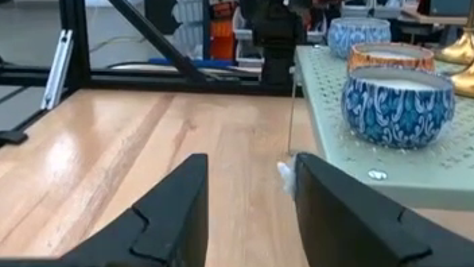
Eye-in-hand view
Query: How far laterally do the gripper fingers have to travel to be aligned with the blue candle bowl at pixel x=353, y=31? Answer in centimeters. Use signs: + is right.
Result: 13.5
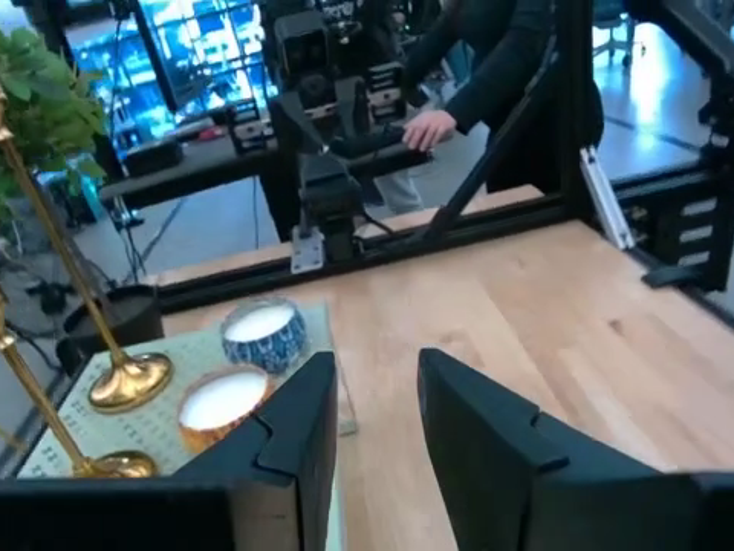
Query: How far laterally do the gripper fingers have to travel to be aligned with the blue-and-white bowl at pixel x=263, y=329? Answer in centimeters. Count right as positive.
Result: -5.5
